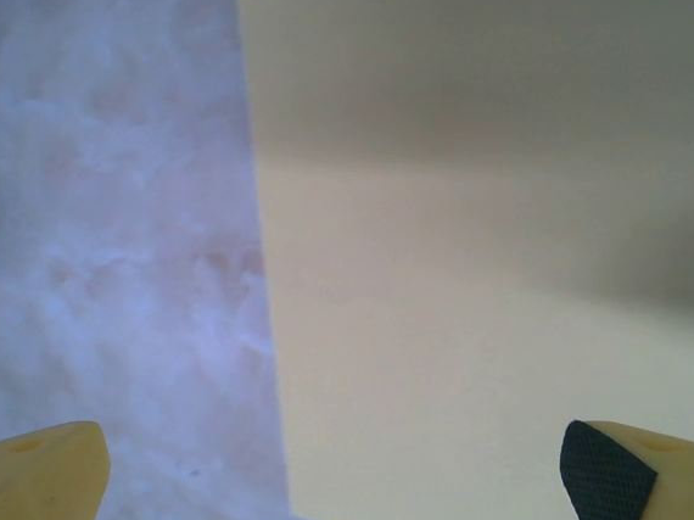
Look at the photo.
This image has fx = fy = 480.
| depth order the surface at (242,238) vs the paper at (471,270) - farther | surface at (242,238) |
| viewer distance to the surface at (177,495) (m) | 0.219 |
| camera-to-surface at (465,501) distance (m) | 0.155 |
| distance from camera to the surface at (312,168) (m) | 0.149 |
| range the surface at (57,15) to the paper at (471,270) (m) | 0.180 |
| the surface at (458,314) distance to camera (m) | 0.141 |
| d(the surface at (465,501), the surface at (242,238)) (m) | 0.115 |
